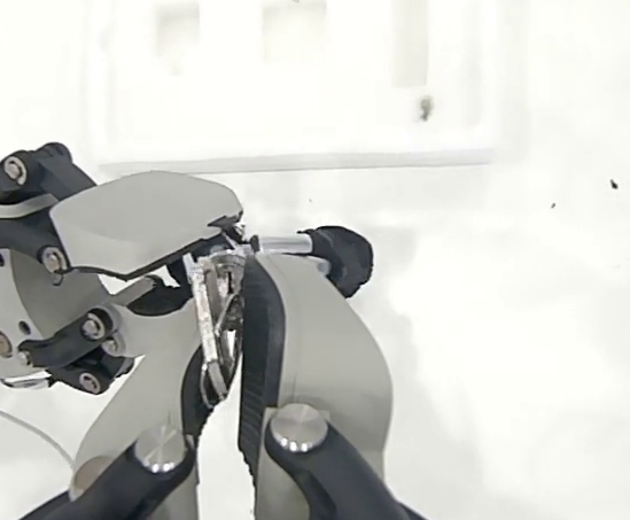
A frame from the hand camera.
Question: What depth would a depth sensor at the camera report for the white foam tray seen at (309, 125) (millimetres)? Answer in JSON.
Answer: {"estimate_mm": 412}

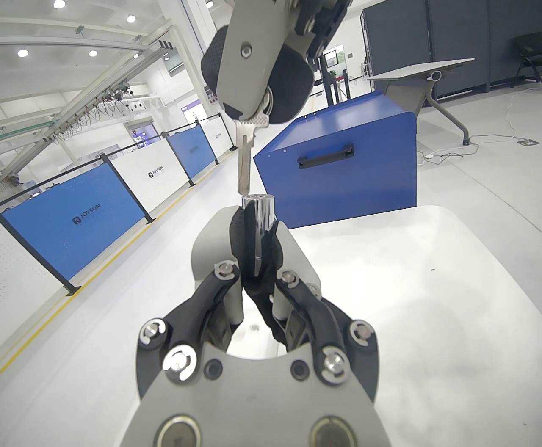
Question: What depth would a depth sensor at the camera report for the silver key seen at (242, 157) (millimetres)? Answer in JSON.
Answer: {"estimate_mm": 121}

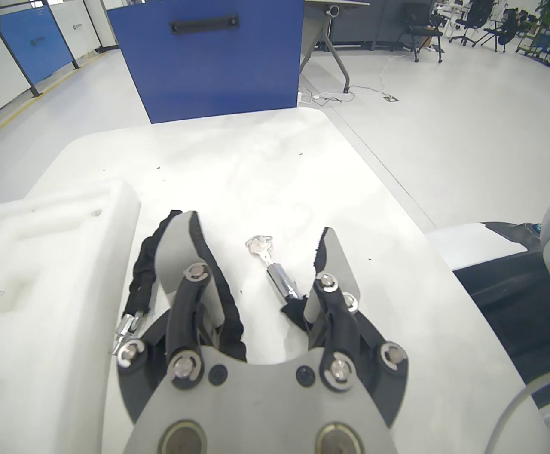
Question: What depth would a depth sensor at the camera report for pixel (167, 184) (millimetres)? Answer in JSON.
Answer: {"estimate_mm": 336}

